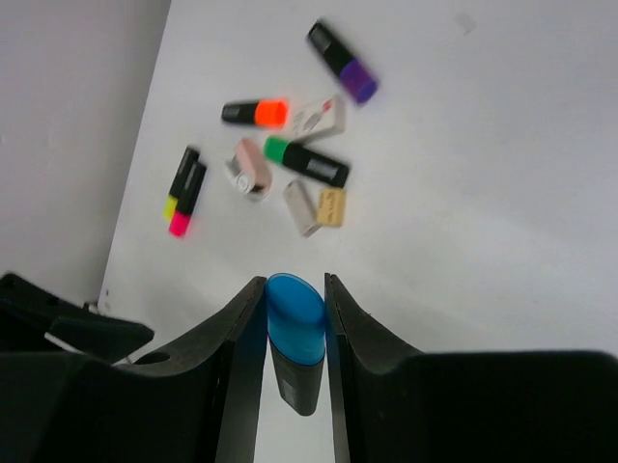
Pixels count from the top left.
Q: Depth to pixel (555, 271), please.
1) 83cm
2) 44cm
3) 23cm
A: 3
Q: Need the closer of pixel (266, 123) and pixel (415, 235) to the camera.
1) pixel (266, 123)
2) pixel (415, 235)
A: 2
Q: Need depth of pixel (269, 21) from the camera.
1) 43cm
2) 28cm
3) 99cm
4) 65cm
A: 1
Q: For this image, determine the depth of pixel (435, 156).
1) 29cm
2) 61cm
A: 1
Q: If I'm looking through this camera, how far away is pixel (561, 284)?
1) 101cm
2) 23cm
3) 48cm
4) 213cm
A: 2
